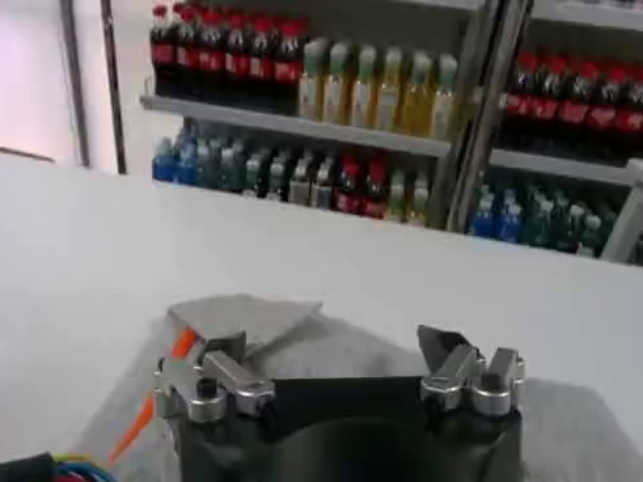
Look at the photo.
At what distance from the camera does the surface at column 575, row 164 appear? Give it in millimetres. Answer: I'd estimate 1102 mm.
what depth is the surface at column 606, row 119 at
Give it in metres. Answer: Maybe 1.09 m.
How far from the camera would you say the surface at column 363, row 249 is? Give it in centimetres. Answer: It's roughly 43 cm from the lens.
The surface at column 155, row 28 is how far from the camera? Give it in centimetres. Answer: I'd say 121 cm.
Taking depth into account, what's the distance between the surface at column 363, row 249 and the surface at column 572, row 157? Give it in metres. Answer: Best guess: 0.95 m.
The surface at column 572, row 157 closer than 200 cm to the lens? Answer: yes
